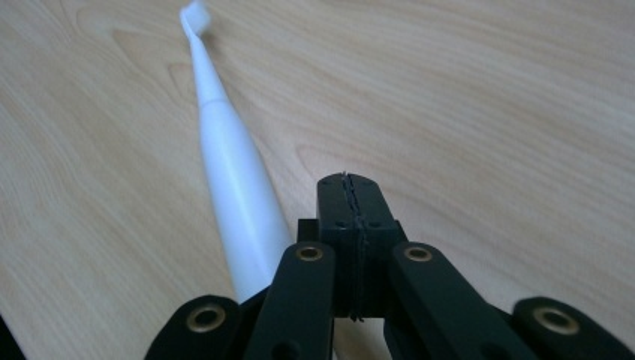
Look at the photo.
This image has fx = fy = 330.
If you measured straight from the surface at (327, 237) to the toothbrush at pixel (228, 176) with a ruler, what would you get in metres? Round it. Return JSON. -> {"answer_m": 0.07}
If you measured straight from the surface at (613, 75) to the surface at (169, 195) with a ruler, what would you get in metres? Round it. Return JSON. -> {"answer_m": 0.21}
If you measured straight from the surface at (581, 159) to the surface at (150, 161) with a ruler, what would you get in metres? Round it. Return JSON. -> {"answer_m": 0.19}
